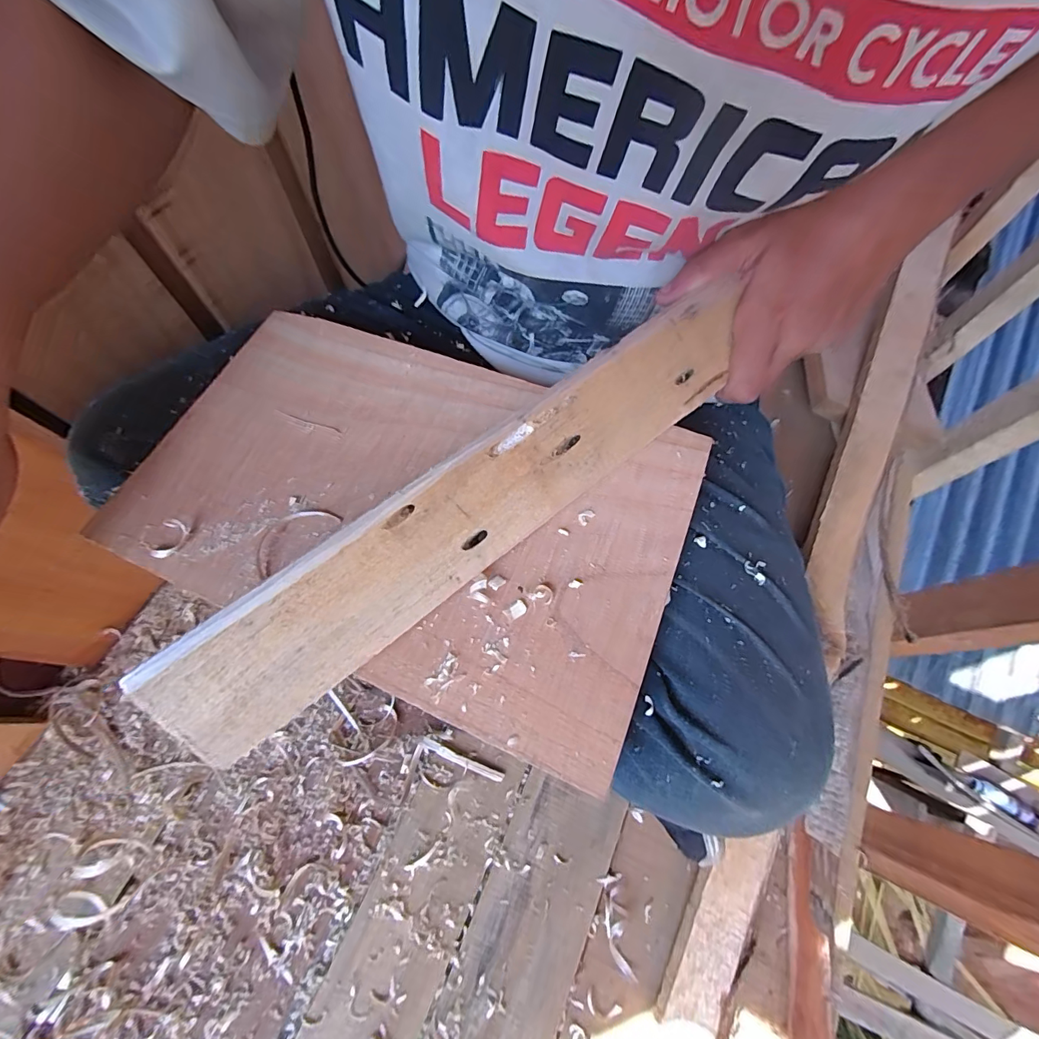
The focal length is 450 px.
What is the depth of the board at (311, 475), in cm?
26.8
